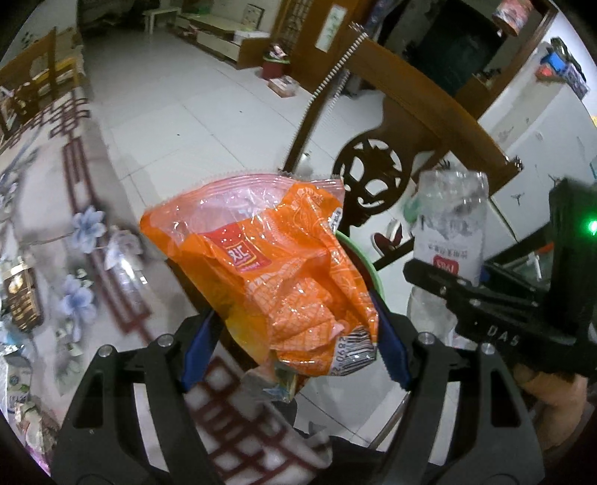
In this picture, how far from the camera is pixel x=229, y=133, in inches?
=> 53.8in
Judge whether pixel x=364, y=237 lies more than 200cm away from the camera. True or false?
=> False
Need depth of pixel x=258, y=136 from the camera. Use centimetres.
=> 142.2cm
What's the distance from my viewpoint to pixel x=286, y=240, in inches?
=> 3.9in
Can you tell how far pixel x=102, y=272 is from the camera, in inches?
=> 7.2in
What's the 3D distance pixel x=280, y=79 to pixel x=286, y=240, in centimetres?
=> 216.6cm
